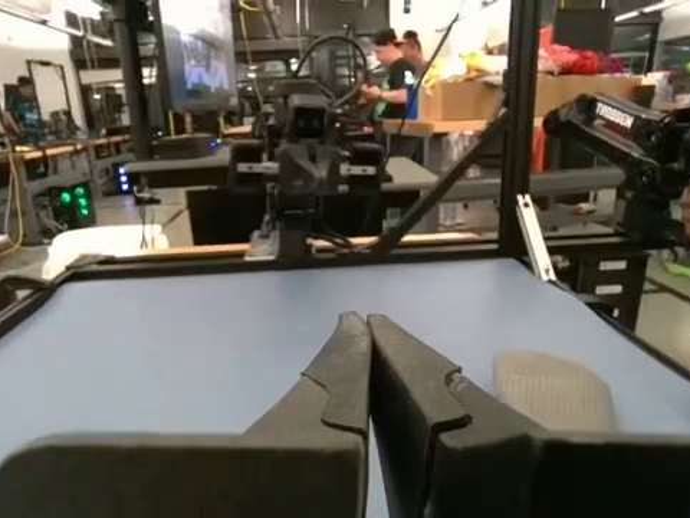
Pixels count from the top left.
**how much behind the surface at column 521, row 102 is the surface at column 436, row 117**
approx. 149.5 centimeters

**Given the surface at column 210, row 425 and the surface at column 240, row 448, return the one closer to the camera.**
the surface at column 240, row 448

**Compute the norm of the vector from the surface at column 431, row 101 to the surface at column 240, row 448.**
approx. 239.1 centimeters

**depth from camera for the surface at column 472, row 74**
approx. 223.8 centimeters

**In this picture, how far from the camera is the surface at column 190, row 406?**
approx. 43.1 centimeters

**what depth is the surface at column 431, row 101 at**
approx. 225.9 centimeters

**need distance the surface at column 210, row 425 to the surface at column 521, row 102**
approx. 67.3 centimeters

